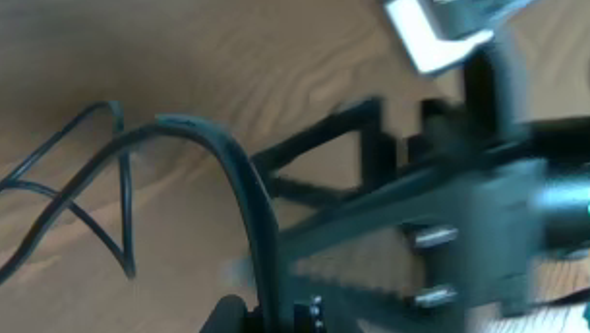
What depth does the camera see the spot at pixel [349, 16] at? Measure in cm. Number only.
91.8

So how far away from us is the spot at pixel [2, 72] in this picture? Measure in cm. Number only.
53.7

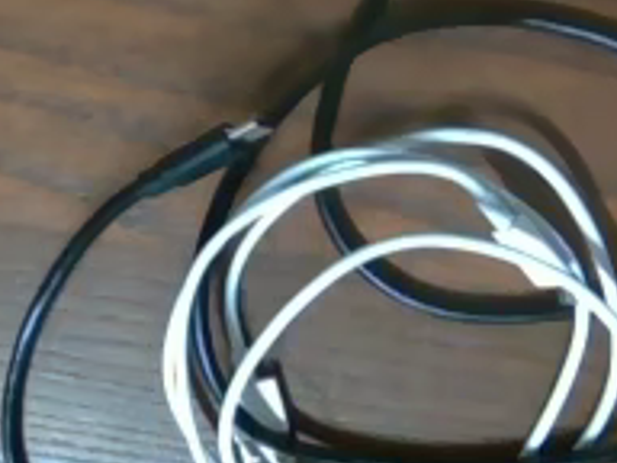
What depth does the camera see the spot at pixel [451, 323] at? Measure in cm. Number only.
25.9

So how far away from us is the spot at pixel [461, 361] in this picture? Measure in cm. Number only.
25.9

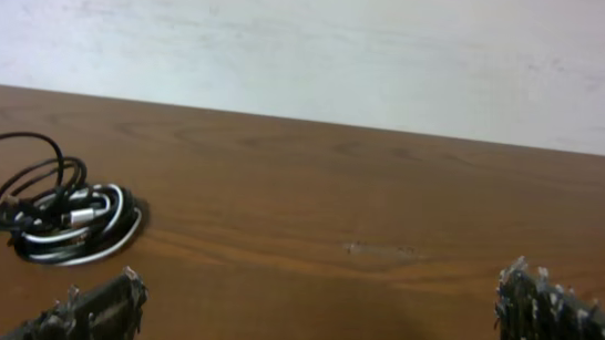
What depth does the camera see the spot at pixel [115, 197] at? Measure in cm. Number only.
35.1

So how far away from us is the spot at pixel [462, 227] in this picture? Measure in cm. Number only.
39.5

